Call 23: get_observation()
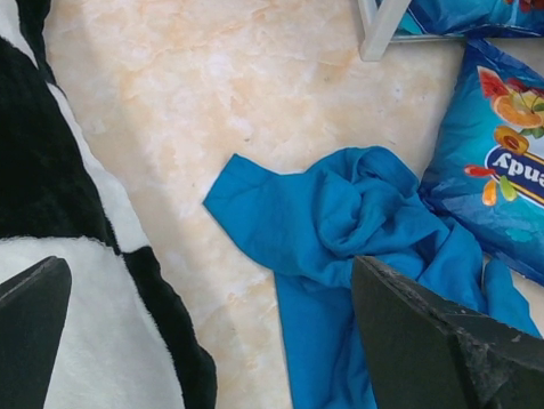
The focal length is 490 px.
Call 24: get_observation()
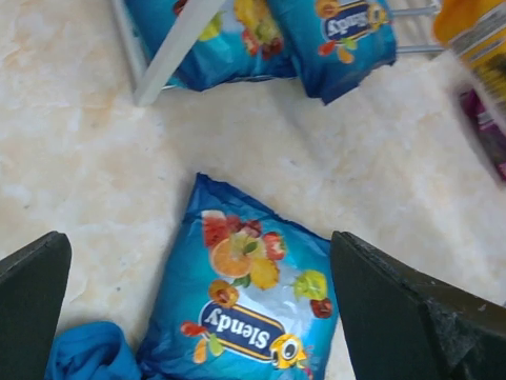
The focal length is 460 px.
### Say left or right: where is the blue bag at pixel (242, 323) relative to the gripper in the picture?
right

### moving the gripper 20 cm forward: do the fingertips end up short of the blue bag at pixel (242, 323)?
no

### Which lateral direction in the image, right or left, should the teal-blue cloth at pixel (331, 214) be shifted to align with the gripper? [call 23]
left

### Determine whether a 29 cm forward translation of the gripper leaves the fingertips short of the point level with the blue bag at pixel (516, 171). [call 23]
no

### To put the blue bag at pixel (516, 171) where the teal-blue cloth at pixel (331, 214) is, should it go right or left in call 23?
left

